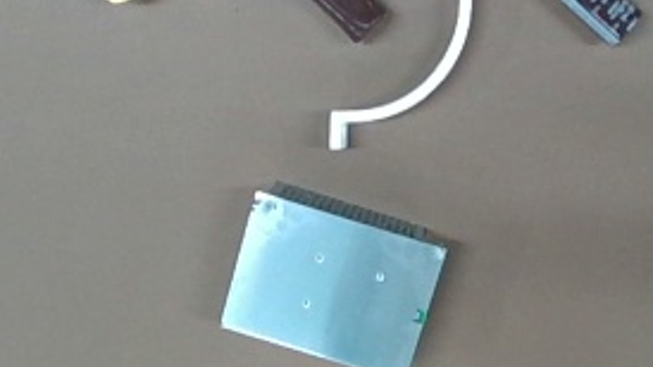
Width across the silver box, please. I need it in centimeters. 12.9
At what distance from the camera does the silver box appear (centimeters)? 60.9
